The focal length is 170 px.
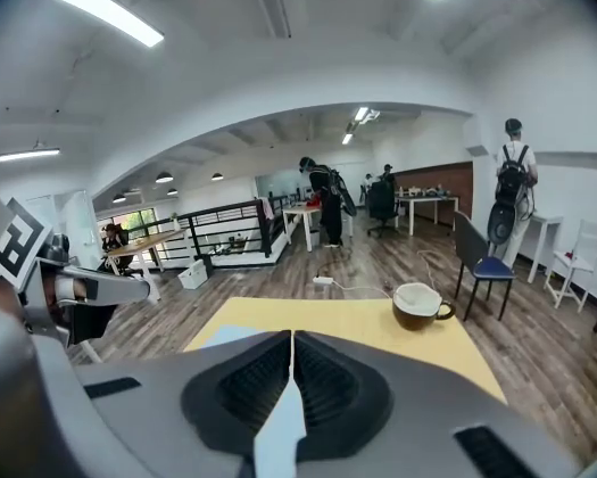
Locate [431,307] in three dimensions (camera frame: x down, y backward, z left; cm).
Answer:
(13.5, -27.9, -26.8)

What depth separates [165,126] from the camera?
7.114ft

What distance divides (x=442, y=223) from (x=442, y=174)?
1.190 metres

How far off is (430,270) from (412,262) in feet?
0.961

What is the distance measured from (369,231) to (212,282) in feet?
10.567

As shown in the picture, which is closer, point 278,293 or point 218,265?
point 278,293

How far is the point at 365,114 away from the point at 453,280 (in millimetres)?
4244

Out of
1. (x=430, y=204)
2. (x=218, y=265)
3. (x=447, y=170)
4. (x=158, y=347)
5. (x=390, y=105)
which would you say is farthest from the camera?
(x=430, y=204)

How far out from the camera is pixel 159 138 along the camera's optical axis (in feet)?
7.304

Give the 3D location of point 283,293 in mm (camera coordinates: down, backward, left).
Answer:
(593, -1814, 161)

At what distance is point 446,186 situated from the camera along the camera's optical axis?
3.199 metres

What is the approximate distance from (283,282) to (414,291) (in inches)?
71.35

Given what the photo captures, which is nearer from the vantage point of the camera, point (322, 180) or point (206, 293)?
point (206, 293)

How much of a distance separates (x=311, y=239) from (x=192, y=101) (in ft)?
10.157

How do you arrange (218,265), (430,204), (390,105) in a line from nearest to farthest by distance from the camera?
(390,105)
(218,265)
(430,204)

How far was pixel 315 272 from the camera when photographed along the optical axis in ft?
7.170

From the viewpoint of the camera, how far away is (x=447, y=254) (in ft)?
6.915

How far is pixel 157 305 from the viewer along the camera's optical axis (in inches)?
69.90

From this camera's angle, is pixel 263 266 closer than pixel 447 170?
Yes

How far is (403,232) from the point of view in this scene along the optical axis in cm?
340.1

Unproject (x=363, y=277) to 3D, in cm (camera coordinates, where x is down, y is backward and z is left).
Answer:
(44.3, -191.0, -76.1)

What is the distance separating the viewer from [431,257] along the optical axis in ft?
6.878

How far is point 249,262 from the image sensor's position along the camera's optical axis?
8.682 feet
